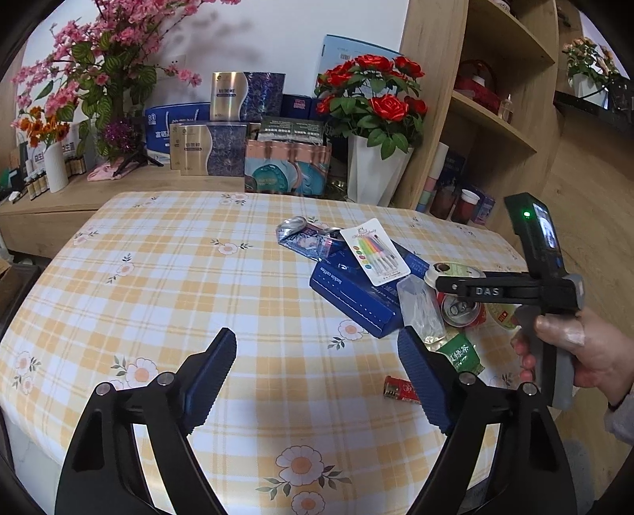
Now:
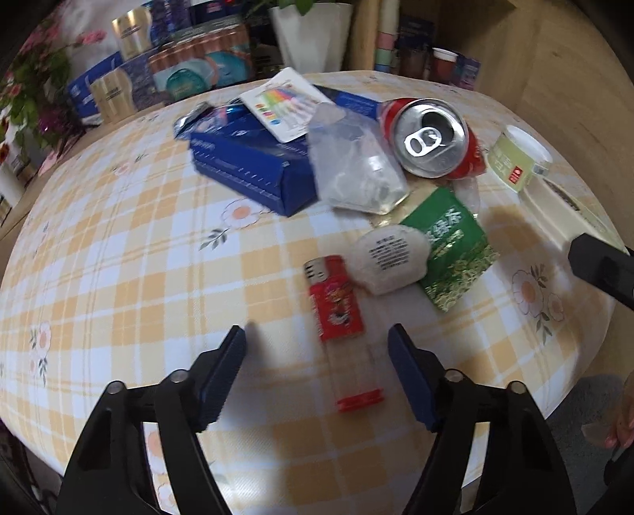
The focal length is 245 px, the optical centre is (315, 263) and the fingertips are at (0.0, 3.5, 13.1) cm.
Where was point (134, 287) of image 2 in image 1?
[277, 362]
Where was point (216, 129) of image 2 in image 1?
[322, 255]
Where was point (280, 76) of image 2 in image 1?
[369, 224]
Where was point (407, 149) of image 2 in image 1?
[448, 311]
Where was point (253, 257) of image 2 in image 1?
[362, 359]
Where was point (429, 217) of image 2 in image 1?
[452, 348]
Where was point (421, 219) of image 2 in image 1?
[448, 348]
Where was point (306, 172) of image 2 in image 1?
[399, 318]
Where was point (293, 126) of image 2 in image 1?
[379, 273]
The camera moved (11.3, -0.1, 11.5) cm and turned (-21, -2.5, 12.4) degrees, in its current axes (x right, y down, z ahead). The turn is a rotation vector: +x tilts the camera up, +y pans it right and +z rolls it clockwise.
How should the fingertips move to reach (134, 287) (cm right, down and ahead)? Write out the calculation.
Same point in image 1: (277, 362)
Lens distortion: too large to triangulate
Depth ≈ 13.8 cm
Right of the camera ≈ -12.8 cm
Down from the camera ≈ 1.7 cm
From the fingertips = (right, down, depth) − fingertips = (-12.8, 1.7, 13.8) − (0.0, 3.5, 13.1) = (-12.8, -1.8, 0.7) cm
Between the fingers? no
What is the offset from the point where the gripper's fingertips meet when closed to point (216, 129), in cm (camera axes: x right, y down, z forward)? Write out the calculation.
Same point in image 1: (322, 255)
Lens distortion: too large to triangulate
Depth ≈ 22.3 cm
Right of the camera ≈ -10.9 cm
Down from the camera ≈ -14.7 cm
From the fingertips = (right, down, depth) − fingertips = (-10.9, -14.7, 22.3) − (0.0, 3.5, 13.1) = (-10.9, -18.2, 9.2) cm
Between the fingers? no
